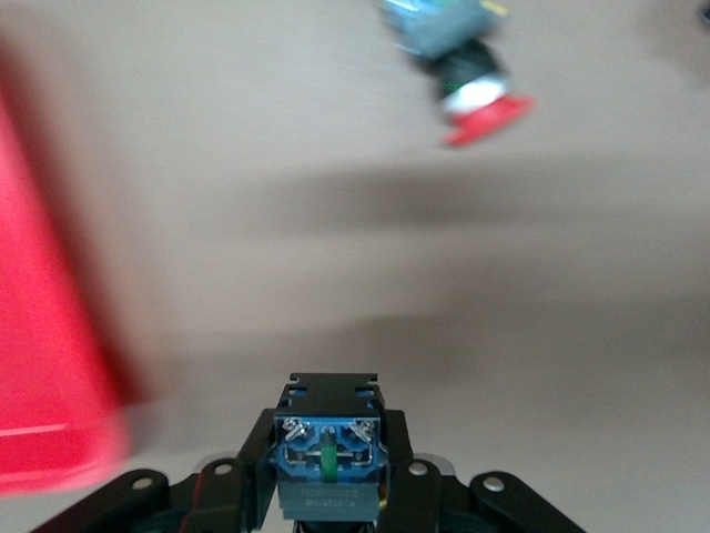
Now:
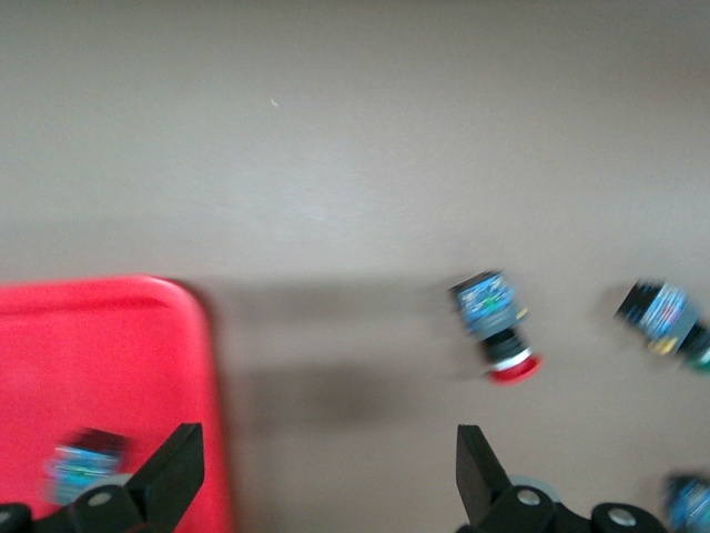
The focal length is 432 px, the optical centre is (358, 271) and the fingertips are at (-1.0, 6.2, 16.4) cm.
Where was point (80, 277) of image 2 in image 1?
out of view
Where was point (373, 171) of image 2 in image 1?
out of view
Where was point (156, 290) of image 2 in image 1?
out of view
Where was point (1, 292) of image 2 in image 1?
out of view
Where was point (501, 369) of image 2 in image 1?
[462, 112]
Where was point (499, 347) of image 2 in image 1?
[460, 74]
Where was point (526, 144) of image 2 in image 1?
out of view
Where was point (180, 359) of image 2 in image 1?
out of view
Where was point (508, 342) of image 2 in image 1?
[474, 66]
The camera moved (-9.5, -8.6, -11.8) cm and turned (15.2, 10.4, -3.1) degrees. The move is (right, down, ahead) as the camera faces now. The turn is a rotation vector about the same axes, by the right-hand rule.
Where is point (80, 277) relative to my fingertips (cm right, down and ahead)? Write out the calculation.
In image 1: out of view, so can't triangulate
Depth ≈ 30.6 cm
Right of the camera ≈ -20.0 cm
Down from the camera ≈ 0.4 cm
From the fingertips = (right, down, depth) - fingertips = (-20.0, 0.4, 30.6) - (-1.0, 6.2, 16.4) = (-19.0, -5.8, 14.2) cm
Between the fingers? no
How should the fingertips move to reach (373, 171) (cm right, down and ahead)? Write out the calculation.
In image 1: out of view, so can't triangulate
Depth ≈ 32.0 cm
Right of the camera = (x - centre x) × depth / focal length = (373 - 358) × 32.0 / 432 = 1.1 cm
Down from the camera = (y - centre y) × depth / focal length = (171 - 271) × 32.0 / 432 = -7.4 cm
From the fingertips = (right, down, depth) - fingertips = (1.1, -7.4, 32.0) - (-1.0, 6.2, 16.4) = (2.1, -13.6, 15.6) cm
Between the fingers? no
